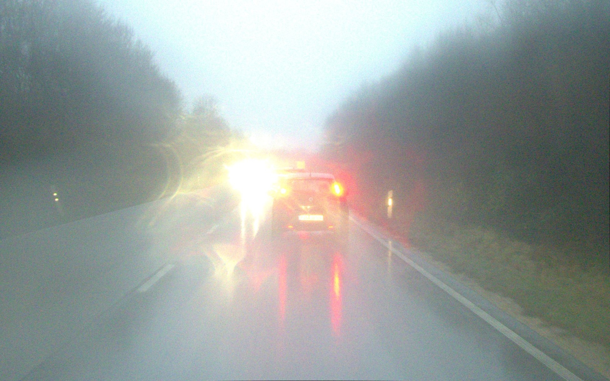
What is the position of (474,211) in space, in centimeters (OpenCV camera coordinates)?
(599, 85, 3809)

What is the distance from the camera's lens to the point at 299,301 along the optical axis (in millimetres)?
22463

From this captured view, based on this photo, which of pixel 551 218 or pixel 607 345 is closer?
pixel 607 345

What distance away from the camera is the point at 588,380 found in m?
7.97

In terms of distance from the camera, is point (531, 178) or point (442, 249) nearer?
point (442, 249)

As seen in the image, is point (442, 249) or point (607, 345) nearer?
point (607, 345)

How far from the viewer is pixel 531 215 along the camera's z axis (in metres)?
32.1

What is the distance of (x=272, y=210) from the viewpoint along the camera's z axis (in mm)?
22405

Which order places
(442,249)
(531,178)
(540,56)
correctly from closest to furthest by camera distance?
(442,249) → (531,178) → (540,56)

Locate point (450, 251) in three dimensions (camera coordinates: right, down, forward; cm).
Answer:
(263, 115, 1935)

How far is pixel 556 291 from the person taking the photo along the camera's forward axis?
1319 centimetres

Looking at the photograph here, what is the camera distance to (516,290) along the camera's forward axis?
13.5 metres

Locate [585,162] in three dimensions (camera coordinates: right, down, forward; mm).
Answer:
(6636, -557, 25538)

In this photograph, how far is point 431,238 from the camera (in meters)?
23.3

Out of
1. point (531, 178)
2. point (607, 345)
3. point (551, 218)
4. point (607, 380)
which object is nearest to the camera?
point (607, 380)

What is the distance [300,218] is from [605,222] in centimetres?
843

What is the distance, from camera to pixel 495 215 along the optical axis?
34.9 m

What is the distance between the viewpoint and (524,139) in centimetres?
3457

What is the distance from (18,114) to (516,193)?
18786 mm

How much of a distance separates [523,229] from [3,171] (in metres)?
18.9

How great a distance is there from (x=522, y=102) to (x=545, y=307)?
18.3 meters

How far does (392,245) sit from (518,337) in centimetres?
2123

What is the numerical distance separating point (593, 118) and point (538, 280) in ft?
38.5
